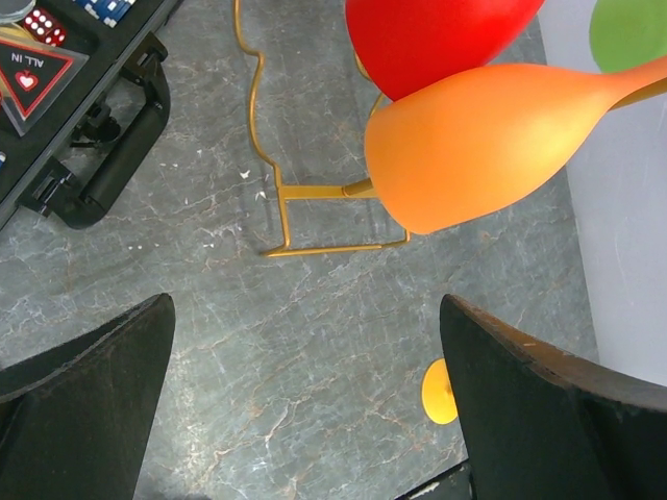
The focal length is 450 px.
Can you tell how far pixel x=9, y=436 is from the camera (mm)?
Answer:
65mm
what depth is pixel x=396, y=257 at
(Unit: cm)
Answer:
52.0cm
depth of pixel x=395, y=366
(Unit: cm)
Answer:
50.0cm
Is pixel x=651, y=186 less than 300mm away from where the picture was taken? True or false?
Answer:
False
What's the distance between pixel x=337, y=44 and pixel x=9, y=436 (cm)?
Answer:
51.5cm
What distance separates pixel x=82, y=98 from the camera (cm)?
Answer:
29.0cm
